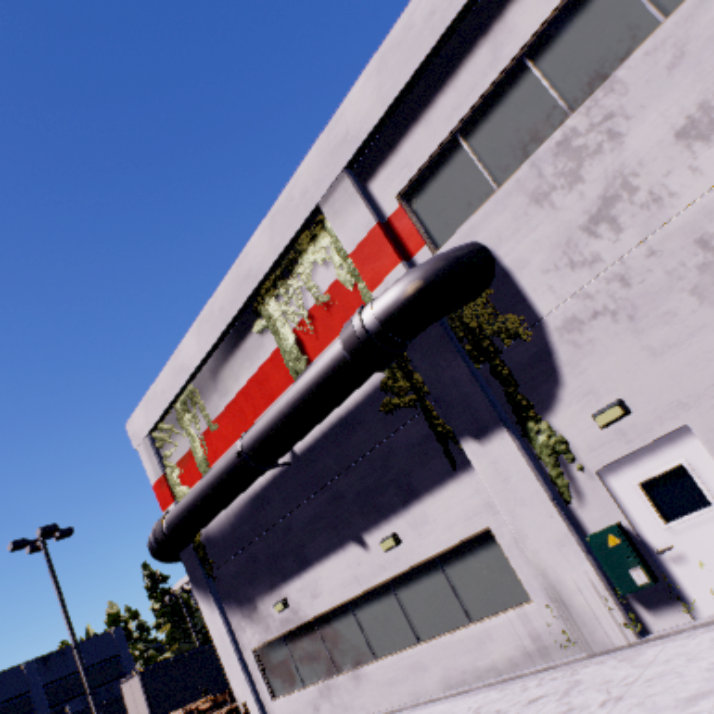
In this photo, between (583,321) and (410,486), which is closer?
(583,321)

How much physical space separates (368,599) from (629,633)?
570 cm

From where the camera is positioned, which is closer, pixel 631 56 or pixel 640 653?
pixel 640 653

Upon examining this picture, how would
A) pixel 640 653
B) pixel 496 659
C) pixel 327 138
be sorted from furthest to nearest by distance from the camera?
pixel 327 138
pixel 496 659
pixel 640 653

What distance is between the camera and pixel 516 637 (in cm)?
1071

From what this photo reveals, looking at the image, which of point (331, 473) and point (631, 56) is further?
point (331, 473)

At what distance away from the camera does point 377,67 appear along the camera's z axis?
12.0 m

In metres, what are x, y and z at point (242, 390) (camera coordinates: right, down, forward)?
(-3.14, 0.95, 15.65)

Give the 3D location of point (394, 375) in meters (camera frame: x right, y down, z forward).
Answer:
(0.69, 0.44, 12.26)

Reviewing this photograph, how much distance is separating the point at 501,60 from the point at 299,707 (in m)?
15.2

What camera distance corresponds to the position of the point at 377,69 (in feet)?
39.4

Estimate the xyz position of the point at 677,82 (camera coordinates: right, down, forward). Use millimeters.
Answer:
(4254, -3625, 9047)

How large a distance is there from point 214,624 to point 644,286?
14.4m

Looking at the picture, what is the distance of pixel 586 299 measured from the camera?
9.84m

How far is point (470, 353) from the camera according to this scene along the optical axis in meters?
11.1

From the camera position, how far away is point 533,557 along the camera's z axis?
403 inches

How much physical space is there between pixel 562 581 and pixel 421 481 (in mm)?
3169

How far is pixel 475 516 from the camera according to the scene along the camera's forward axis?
11194 millimetres

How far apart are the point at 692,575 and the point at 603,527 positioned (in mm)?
1311

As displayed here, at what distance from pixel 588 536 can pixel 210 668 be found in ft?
80.3

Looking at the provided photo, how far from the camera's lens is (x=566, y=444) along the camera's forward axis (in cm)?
1004

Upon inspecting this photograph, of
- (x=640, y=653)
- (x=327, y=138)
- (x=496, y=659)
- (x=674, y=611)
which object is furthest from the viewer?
(x=327, y=138)

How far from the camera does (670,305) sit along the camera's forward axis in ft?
29.9
